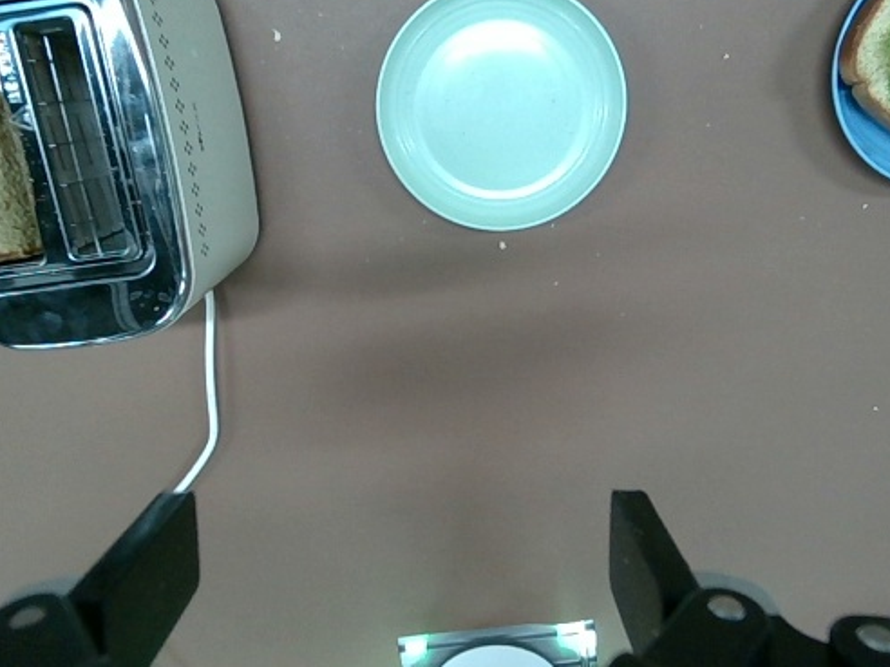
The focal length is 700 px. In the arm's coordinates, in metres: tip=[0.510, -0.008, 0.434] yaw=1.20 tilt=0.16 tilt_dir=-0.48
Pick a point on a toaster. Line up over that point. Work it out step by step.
Toaster: at (96, 35)
Going straight down, the gripper lands at: (447, 187)
Error right in the image ≈ -0.190 m
Error up in the image ≈ 0.120 m
Image right, in the arm's axes = (cos(yaw), sin(yaw)) = (cos(1.20), sin(1.20)) = (0.362, 0.932)
Image up, in the arm's axes = (-sin(yaw), cos(yaw)) = (-0.932, 0.362)
Move = error right · image right + error up · image up = -0.190 · (0.362, 0.932) + 0.120 · (-0.932, 0.362) = (-0.181, -0.134) m
Goal = tip + move = (0.510, -0.008) + (-0.181, -0.134) = (0.329, -0.142) m
Length of the move = √((-0.181)² + (-0.134)²) = 0.225 m
Lined up before moving (within 0.02 m)? 0.225 ≥ 0.02, so no
